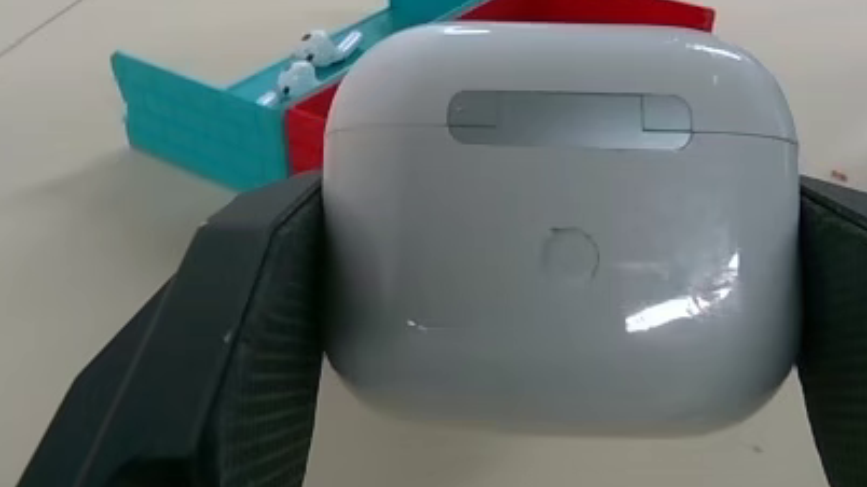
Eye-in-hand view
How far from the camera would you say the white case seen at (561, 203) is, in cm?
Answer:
8.6 cm
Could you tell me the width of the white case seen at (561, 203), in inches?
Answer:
2.0 in
